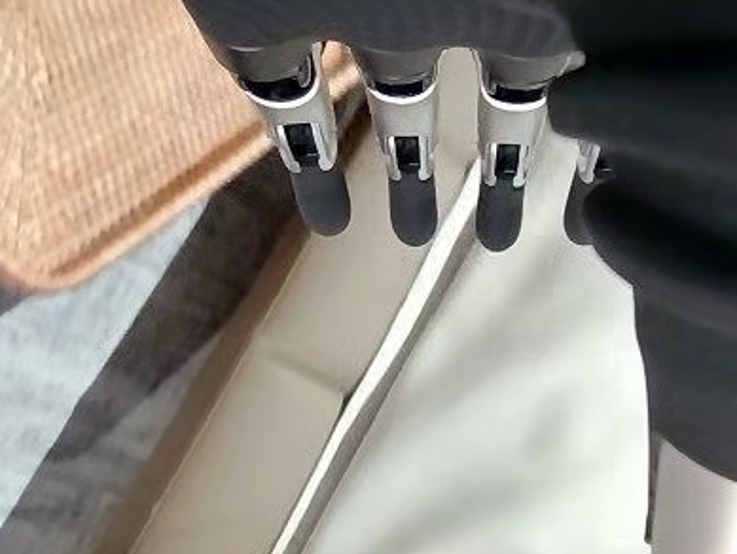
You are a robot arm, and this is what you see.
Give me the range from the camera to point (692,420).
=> approx. 5.8 centimeters
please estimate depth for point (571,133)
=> approx. 6.3 centimeters
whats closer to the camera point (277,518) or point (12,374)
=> point (277,518)
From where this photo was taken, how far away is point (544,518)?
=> approx. 32.2 centimeters
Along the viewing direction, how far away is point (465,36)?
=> approx. 8.2 centimeters
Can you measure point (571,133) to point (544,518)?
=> approx. 31.3 centimeters
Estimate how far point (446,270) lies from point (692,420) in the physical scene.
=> approx. 39.8 centimeters
